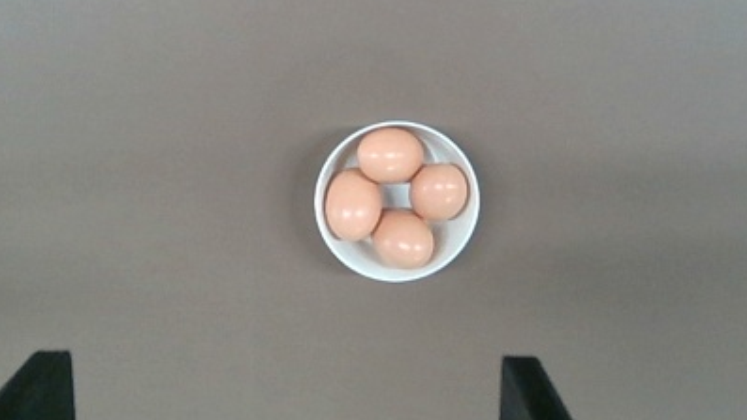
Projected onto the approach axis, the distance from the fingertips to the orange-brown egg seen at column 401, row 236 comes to 36.8 centimetres.
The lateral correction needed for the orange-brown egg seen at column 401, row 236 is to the right.
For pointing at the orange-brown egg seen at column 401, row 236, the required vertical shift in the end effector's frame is down.
